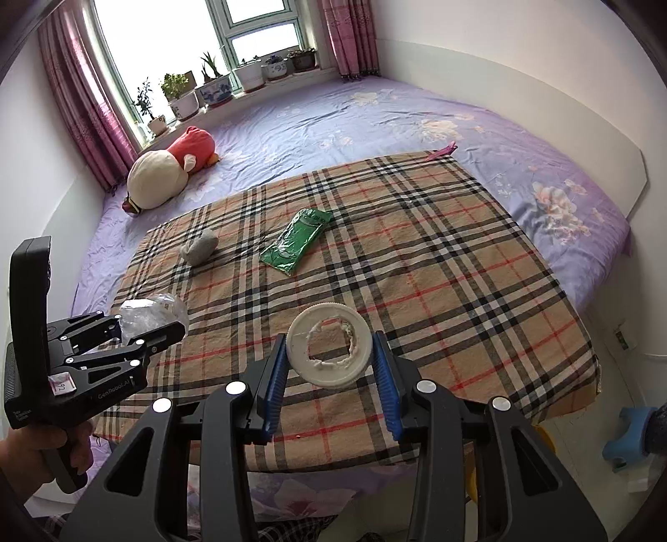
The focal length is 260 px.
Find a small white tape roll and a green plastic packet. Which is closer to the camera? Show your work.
Small white tape roll: at (325, 375), depth ≈ 10.4 cm
Green plastic packet: at (286, 251), depth ≈ 26.6 cm
Compare the depths: 10.4 < 26.6
Closer: small white tape roll
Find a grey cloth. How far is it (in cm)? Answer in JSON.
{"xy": [195, 253], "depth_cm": 28.3}
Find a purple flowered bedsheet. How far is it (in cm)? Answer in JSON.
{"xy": [334, 123], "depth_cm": 108.4}
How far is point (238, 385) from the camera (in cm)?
7.4
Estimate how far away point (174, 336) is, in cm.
17.6
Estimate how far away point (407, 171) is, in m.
0.338
